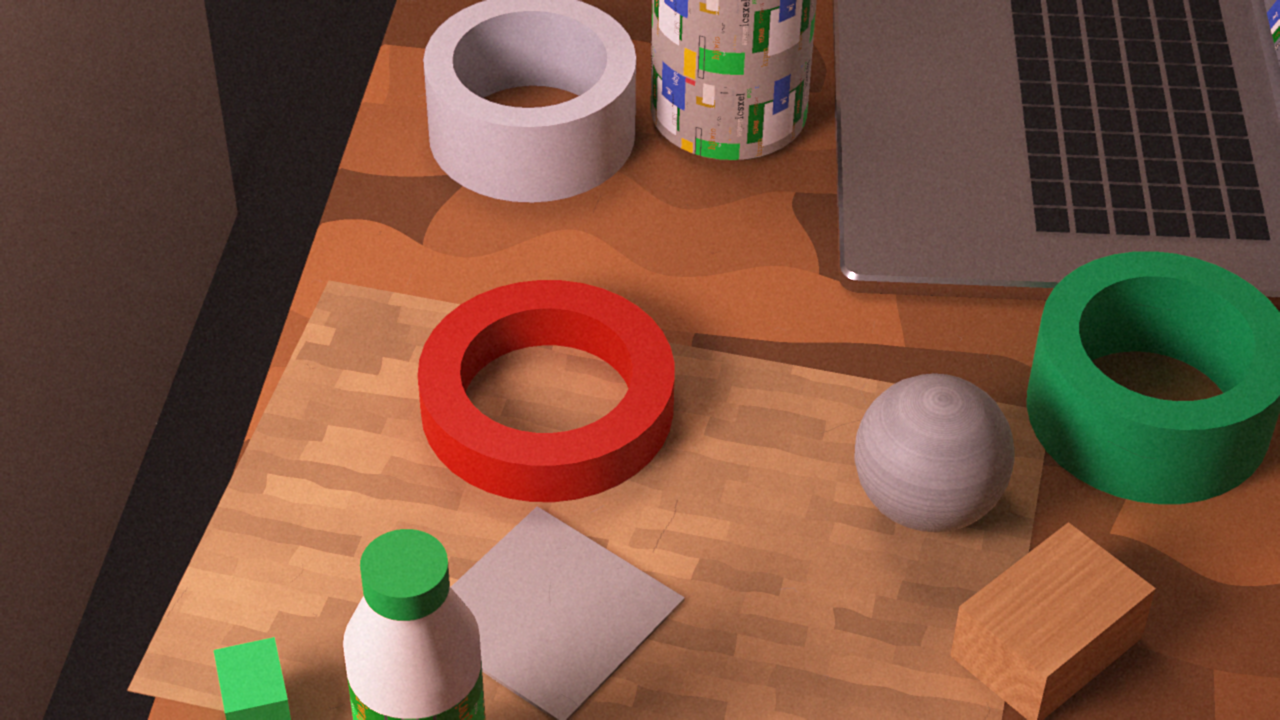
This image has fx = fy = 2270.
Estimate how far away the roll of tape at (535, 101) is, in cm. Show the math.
True size ≈ 10.0 cm
Edges: (427, 101), (634, 101)
Size in pixels = 634 − 427 = 207 px
Distance = focal length × true size ÷ size in pixels = 2270 × 10.0 ÷ 207 = 109.7 cm
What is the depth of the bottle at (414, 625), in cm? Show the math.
True size ≈ 4.5 cm
Edges: (346, 630), (476, 622)
Size in pixels = √((476 − 346)² + (630 − 622)²) = 130 px
Distance = focal length × true size ÷ size in pixels = 2270 × 4.5 ÷ 130 = 78.6 cm
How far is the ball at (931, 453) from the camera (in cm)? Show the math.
True size ≈ 6.5 cm
Edges: (855, 453), (1013, 453)
Size in pixels = 1013 − 855 = 158 px
Distance = focal length × true size ÷ size in pixels = 2270 × 6.5 ÷ 158 = 93.4 cm
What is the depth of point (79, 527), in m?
1.746
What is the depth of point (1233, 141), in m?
1.127
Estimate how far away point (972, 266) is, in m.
1.064
